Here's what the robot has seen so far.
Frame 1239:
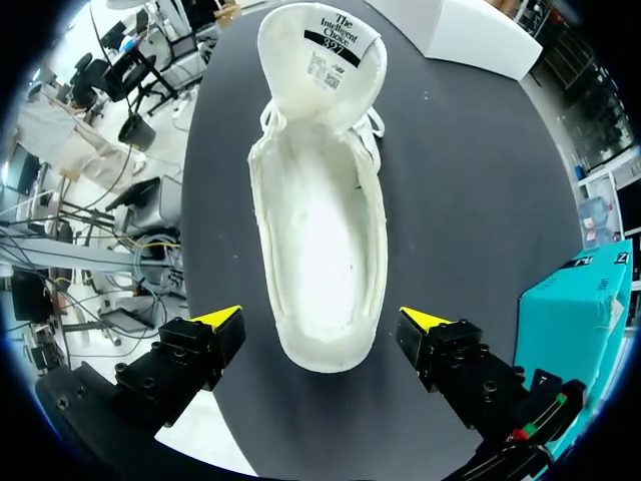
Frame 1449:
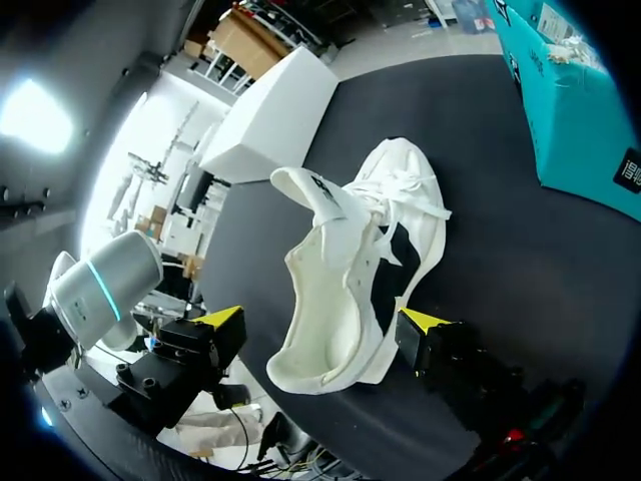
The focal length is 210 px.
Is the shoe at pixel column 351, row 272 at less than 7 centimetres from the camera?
Nope.
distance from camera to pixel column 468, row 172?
19.6 centimetres.
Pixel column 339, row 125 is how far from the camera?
38.3 centimetres.
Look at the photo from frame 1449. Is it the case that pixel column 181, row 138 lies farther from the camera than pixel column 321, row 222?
Yep.
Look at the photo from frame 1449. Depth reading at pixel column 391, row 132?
29.1 centimetres.
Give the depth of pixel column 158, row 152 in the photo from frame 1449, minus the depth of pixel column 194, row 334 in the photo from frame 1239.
288.5 centimetres.
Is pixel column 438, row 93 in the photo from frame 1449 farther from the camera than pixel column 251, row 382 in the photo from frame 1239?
Yep.
